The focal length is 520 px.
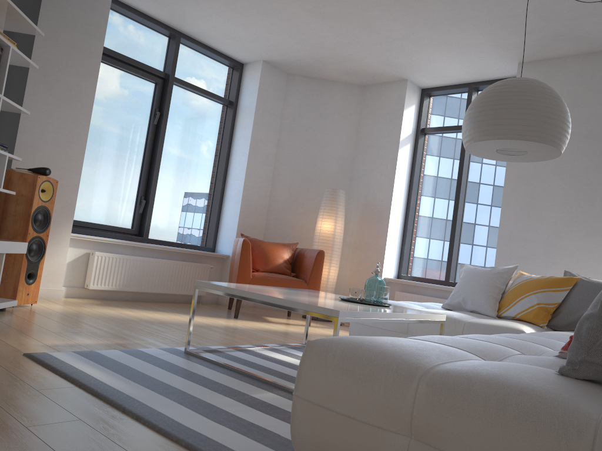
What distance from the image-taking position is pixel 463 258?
598 centimetres

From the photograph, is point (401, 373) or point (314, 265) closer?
point (401, 373)

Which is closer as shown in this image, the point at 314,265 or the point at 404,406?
the point at 404,406

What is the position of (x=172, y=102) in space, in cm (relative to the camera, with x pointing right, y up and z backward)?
(-147, 141, -597)

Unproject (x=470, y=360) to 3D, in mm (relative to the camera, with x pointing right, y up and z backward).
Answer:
(512, -408, -1575)

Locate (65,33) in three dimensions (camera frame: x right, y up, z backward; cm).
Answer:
(-207, 169, -458)

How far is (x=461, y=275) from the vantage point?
437cm

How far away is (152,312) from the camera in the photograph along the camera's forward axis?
4733mm

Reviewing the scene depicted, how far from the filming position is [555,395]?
3.95 ft

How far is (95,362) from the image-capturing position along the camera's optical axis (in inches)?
101

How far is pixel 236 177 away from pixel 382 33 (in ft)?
7.80

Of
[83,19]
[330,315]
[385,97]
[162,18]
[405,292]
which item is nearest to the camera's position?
[330,315]

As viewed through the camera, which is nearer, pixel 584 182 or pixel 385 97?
pixel 584 182

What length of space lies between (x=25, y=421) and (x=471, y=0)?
14.2 feet

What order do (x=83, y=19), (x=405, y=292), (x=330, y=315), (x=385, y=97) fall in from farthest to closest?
1. (x=385, y=97)
2. (x=405, y=292)
3. (x=83, y=19)
4. (x=330, y=315)

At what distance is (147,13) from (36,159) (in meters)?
2.07

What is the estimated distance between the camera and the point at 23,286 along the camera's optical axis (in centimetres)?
391

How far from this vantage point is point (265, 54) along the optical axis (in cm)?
616

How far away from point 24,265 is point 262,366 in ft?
6.90

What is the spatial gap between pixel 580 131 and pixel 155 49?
14.6 ft

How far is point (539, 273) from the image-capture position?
16.3 ft

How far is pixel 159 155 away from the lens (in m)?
5.74

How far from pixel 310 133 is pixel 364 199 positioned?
1.10m
